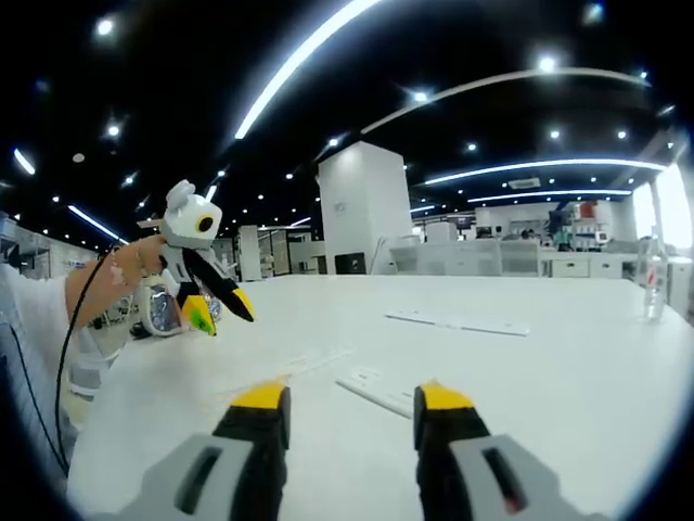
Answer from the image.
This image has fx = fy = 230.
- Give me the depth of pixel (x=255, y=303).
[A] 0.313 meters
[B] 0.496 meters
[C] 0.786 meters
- [C]
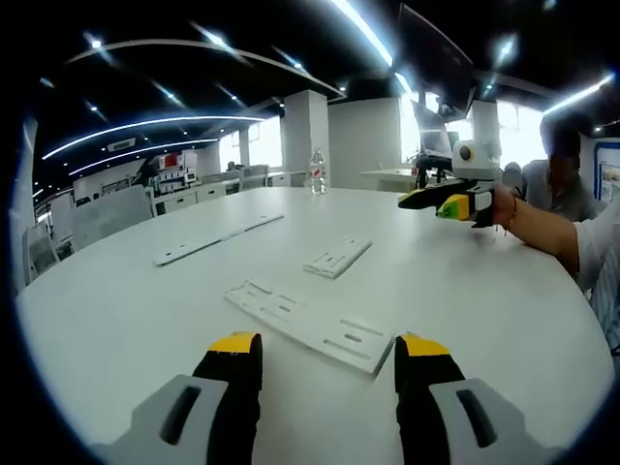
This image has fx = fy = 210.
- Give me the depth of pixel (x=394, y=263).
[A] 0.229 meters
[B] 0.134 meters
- [A]
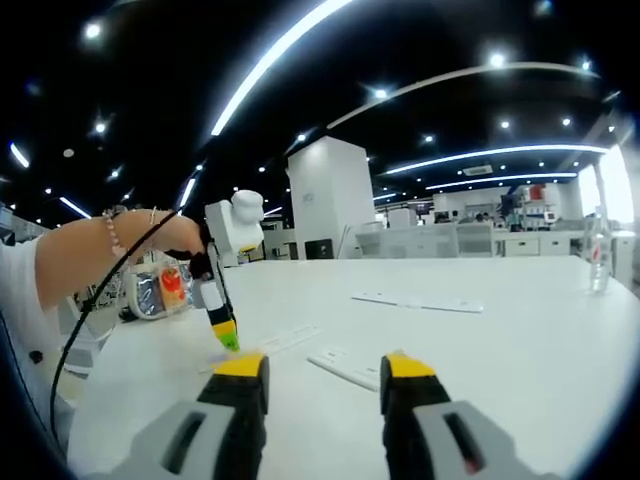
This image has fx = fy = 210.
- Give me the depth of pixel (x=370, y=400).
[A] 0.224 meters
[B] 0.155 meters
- [B]
